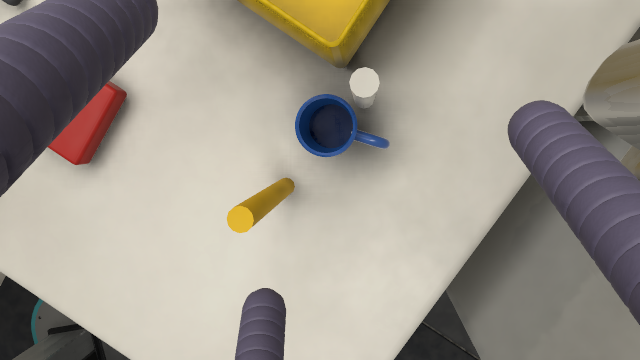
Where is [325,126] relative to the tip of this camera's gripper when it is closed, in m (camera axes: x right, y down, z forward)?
(0.008, -0.053, 0.345)

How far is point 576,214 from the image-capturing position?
0.10m

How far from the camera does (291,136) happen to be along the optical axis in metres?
0.50

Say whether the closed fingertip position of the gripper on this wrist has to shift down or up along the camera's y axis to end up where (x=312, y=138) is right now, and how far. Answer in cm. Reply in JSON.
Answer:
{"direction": "up", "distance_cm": 3.9}

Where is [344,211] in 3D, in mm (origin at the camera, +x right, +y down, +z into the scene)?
(28, 36, 500)

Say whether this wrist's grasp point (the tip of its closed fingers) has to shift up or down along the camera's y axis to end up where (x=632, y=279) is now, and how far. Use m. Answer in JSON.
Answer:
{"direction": "down", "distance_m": 0.024}

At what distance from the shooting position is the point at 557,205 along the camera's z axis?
10.3cm

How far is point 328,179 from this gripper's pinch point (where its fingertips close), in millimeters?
358

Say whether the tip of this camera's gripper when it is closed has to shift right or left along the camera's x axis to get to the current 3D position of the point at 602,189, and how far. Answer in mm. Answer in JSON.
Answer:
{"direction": "right", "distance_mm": 61}

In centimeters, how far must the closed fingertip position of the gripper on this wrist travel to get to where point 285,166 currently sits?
36.3

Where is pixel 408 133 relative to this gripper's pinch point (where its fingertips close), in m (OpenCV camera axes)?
(0.099, -0.045, 0.343)

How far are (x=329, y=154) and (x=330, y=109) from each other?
0.08m

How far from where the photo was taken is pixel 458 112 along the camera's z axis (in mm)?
476

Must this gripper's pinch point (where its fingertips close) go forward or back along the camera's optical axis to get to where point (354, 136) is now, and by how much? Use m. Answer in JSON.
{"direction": "forward", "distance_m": 0.279}

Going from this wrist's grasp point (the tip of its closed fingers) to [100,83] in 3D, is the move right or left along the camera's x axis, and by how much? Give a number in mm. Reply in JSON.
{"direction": "left", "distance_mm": 37}

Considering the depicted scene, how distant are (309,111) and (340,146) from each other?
52mm

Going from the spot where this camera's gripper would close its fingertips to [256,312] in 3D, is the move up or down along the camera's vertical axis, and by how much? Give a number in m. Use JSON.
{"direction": "down", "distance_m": 0.054}

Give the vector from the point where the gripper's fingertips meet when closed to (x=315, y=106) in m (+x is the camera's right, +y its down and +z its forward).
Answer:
(-0.003, -0.070, 0.318)

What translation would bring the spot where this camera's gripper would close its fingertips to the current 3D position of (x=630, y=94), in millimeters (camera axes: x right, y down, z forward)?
(117, -25, 23)

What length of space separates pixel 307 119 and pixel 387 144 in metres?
0.09
